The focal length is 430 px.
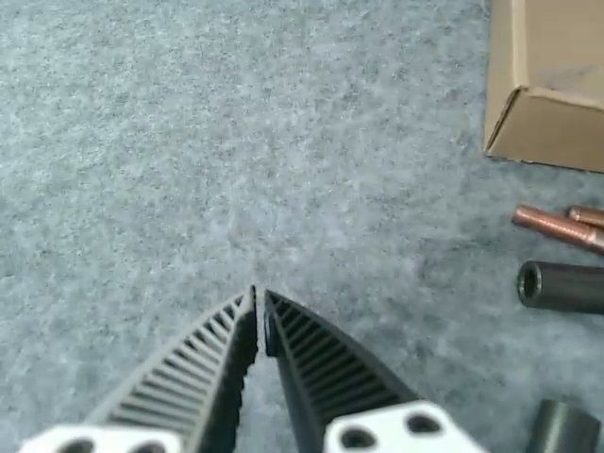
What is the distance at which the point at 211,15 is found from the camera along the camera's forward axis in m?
0.226

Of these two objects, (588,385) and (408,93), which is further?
(408,93)

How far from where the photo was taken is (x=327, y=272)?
0.571 ft

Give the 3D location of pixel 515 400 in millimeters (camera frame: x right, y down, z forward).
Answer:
(77, 60, 153)

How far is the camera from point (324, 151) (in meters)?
0.193

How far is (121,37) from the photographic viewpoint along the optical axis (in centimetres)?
22.6

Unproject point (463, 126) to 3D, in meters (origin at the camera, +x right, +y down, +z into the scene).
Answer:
(0.073, -0.046, 0.189)

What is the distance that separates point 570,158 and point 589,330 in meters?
0.070

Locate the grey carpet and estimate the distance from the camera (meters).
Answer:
[190, 142], 0.201 meters

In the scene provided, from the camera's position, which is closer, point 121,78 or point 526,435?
point 526,435

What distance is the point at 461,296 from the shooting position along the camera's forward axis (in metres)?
0.166

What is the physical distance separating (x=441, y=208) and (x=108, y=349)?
0.148 meters

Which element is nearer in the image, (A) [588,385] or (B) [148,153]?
(A) [588,385]

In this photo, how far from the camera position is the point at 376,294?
16.9cm

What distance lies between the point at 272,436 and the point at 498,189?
0.134 m

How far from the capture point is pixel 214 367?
91mm

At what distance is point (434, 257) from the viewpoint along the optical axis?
173 millimetres

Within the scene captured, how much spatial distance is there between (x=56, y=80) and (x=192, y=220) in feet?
0.367
